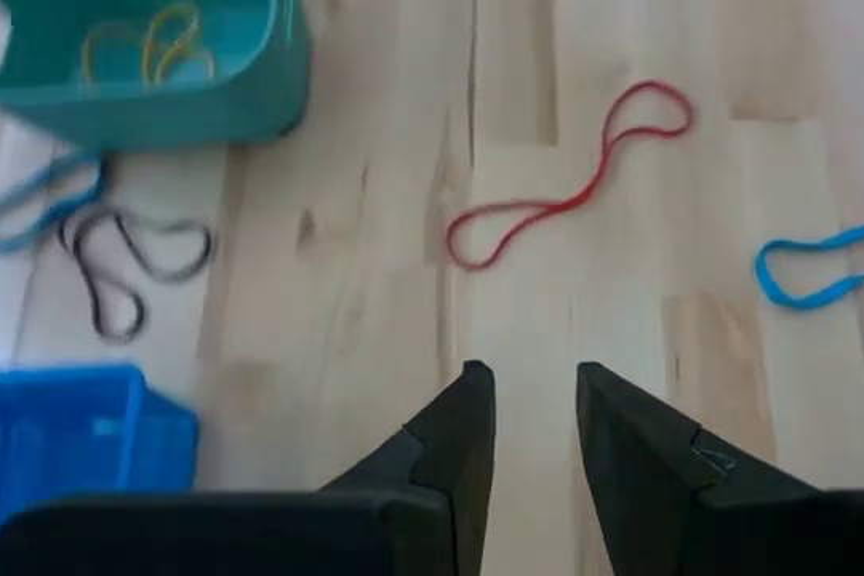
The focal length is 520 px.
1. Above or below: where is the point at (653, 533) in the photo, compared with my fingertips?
Below.
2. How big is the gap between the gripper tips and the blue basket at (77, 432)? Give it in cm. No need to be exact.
About 24 cm.
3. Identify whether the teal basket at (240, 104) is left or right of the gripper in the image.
Left.
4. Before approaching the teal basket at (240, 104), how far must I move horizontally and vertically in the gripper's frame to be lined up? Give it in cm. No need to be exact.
12 cm to the left, 6 cm up.
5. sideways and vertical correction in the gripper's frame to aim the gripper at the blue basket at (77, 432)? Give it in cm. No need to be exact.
20 cm to the left, 9 cm down.
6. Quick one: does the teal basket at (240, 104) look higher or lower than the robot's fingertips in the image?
Higher.
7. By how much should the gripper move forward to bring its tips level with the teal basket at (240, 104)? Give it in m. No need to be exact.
About 0.15 m.
